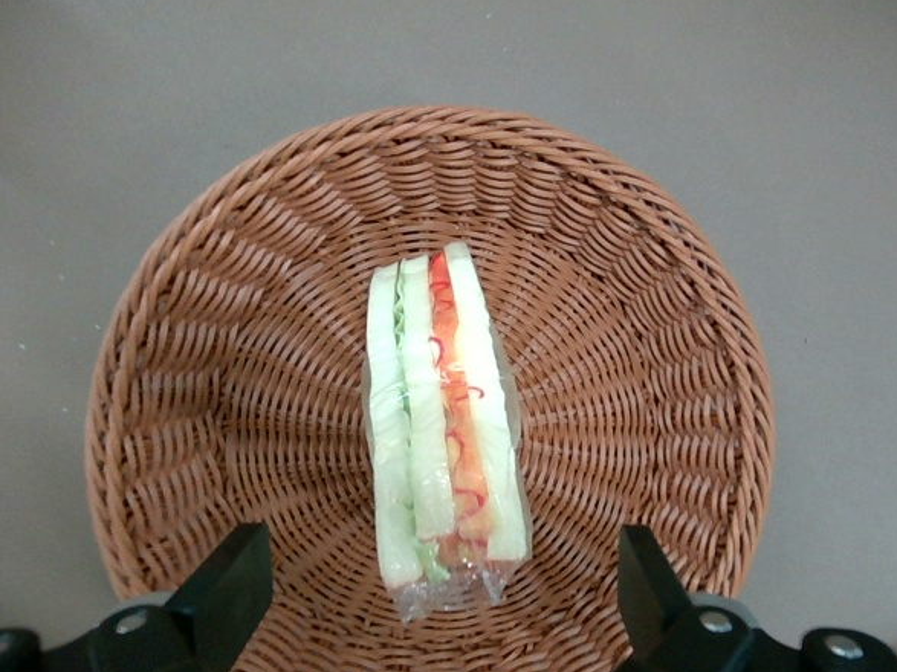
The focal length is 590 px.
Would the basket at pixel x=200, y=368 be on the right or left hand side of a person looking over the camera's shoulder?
left
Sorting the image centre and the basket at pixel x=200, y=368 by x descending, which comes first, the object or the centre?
the centre
